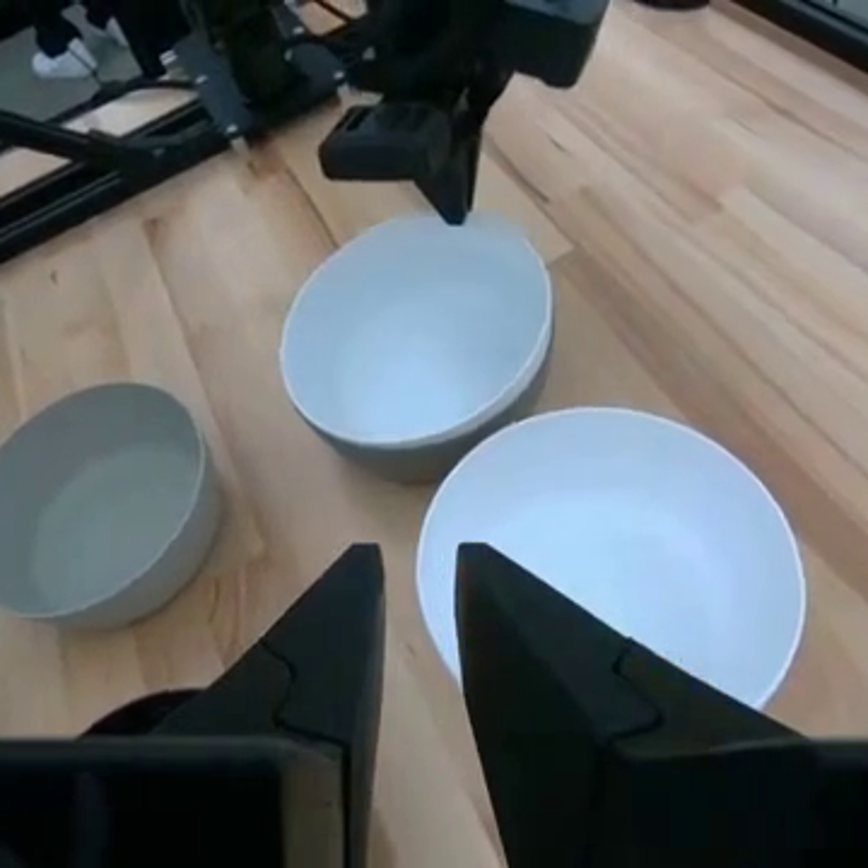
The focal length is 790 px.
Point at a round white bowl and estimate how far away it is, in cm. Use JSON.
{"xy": [611, 497], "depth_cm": 40.0}
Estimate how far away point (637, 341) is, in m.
0.486
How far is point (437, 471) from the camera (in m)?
0.447
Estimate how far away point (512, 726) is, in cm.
8.2
